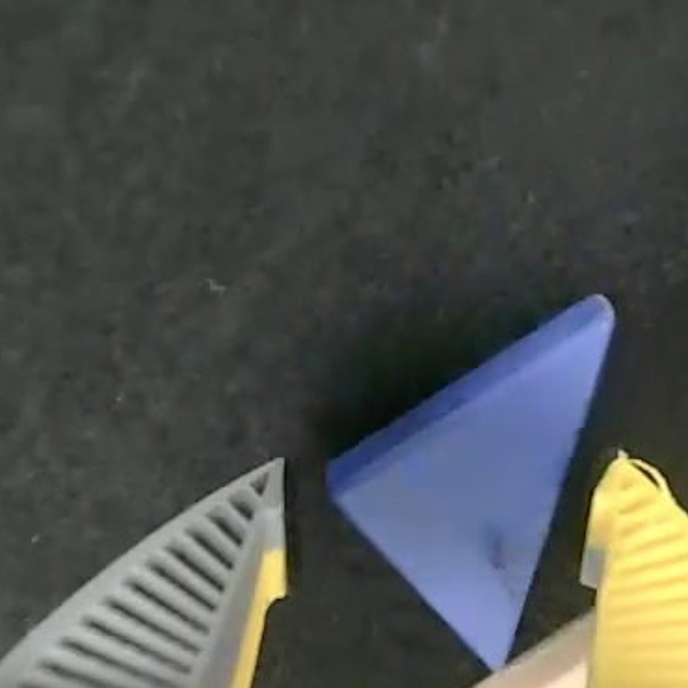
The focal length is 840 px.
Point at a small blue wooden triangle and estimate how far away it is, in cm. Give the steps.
Location: (480, 480)
Edges: (383, 429), (559, 486)
Span in the image = √((559 - 383)² + (486 - 429)²) = 185 px
Real span ≈ 2.7 cm
Distance = focal length × real span / span in the image = 840 × 2.7 / 185 = 12.3 cm
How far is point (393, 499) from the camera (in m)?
0.122
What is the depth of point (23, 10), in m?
0.096
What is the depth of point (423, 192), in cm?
10.6
